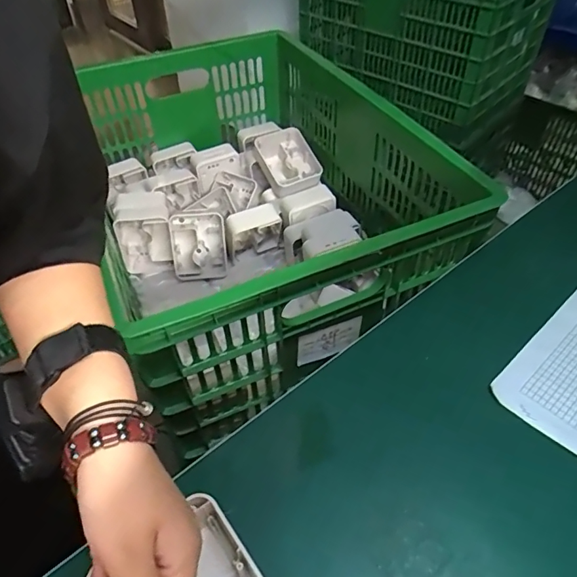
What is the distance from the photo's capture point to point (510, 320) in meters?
0.506

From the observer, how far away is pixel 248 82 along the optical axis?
100.4cm

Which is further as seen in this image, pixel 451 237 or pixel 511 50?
pixel 511 50

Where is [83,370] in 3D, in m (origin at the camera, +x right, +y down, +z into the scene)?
(-0.121, 0.048, 0.275)

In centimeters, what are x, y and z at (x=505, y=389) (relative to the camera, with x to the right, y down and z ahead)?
(20.3, 9.4, 43.8)

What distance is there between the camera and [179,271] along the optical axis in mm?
886

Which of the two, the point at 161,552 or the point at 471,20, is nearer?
the point at 161,552

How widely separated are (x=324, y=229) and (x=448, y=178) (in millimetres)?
251

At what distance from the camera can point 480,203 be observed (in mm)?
526

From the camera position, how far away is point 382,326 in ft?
1.701

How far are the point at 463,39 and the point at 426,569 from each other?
4.111 feet

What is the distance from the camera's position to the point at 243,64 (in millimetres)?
972

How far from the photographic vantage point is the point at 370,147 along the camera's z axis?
2.606ft

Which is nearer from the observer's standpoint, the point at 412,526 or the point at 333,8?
the point at 412,526

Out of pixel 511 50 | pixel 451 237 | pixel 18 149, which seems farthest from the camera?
pixel 511 50

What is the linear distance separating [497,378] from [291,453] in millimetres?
208

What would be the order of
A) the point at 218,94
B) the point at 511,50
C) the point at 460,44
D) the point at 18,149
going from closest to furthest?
1. the point at 18,149
2. the point at 218,94
3. the point at 511,50
4. the point at 460,44

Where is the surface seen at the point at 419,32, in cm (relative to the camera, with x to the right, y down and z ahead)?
(39.2, -76.3, 139.0)

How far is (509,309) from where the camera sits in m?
0.517

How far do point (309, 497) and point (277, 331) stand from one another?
19.0 cm

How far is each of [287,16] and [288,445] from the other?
71.09 inches

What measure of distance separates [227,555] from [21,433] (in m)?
0.176

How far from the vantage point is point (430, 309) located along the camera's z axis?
541 mm
